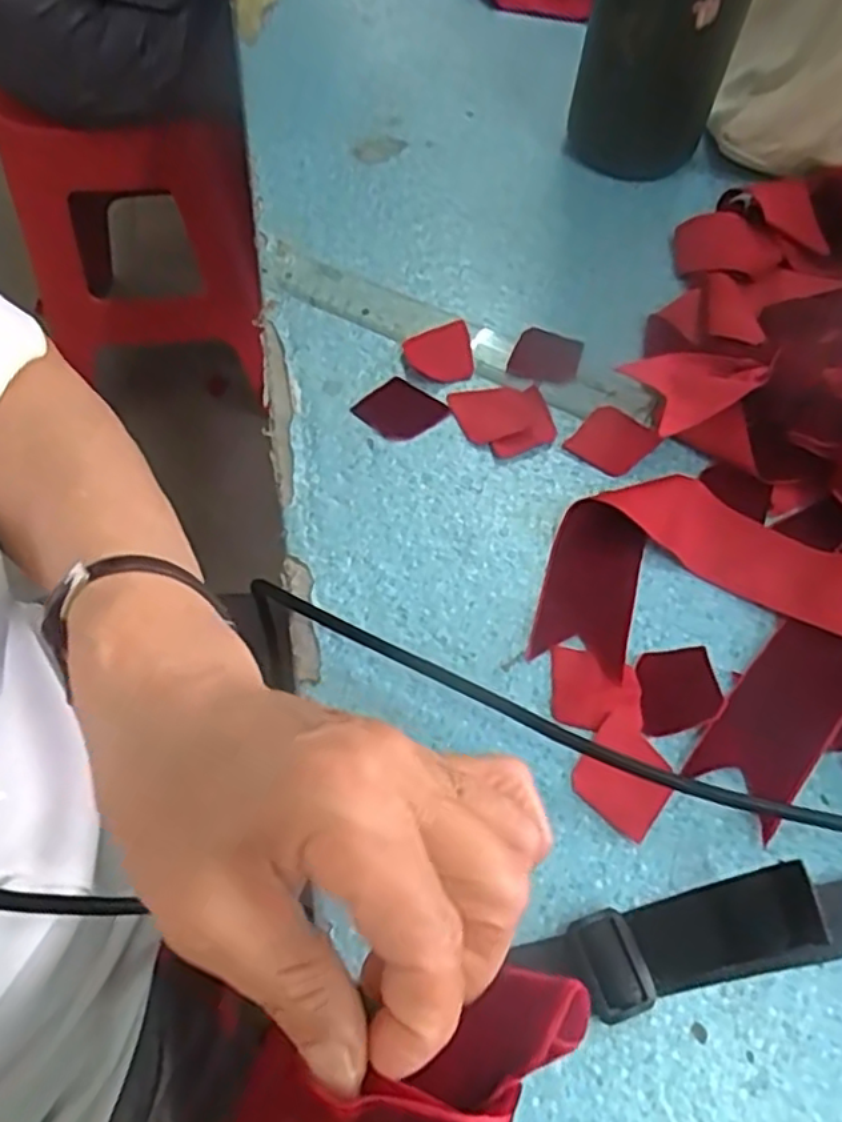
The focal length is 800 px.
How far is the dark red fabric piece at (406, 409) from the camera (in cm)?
38.4
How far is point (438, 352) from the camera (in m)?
0.401
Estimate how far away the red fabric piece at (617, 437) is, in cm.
38.0
